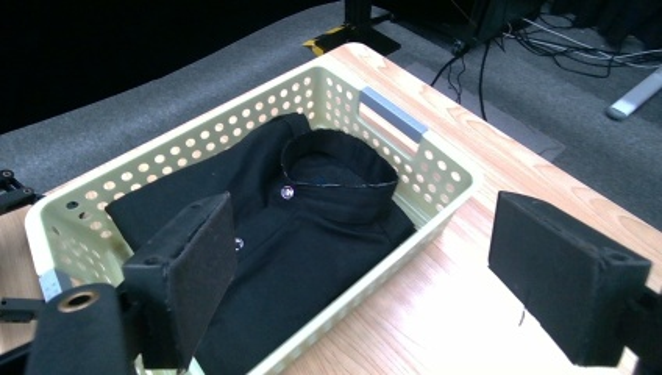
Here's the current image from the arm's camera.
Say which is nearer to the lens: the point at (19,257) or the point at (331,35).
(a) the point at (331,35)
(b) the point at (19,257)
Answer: (b) the point at (19,257)
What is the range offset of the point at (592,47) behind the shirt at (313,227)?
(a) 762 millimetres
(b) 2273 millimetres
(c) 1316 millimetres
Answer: (c) 1316 millimetres
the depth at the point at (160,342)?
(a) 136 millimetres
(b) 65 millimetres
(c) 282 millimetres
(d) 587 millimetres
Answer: (b) 65 millimetres
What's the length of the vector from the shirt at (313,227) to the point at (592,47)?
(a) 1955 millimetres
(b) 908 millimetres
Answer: (a) 1955 millimetres
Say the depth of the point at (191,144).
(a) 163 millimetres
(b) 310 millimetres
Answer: (b) 310 millimetres
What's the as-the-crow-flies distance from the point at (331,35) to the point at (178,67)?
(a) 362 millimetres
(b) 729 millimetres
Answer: (b) 729 millimetres
